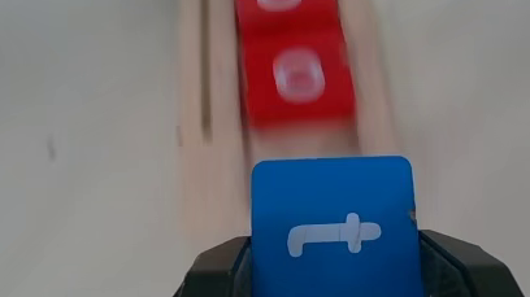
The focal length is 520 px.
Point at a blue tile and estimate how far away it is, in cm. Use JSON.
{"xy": [335, 257], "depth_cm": 9.4}
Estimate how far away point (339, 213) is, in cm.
9.7
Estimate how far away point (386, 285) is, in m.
0.093
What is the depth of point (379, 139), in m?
0.160
